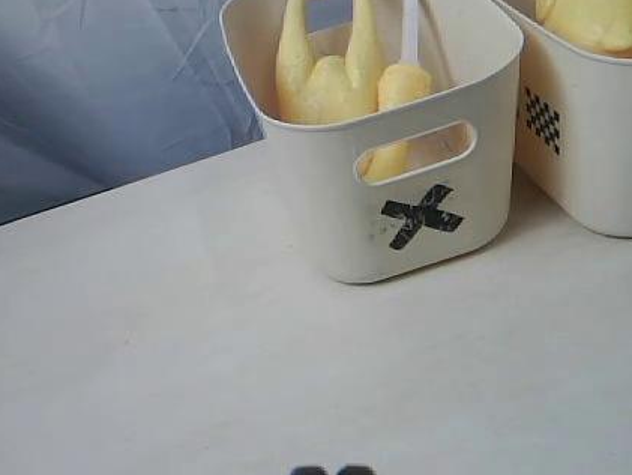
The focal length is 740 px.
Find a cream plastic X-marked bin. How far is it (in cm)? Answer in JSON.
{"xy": [361, 230], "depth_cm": 49.9}
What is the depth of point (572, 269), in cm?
52.0
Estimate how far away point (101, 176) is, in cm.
91.7
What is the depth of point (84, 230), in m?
0.663
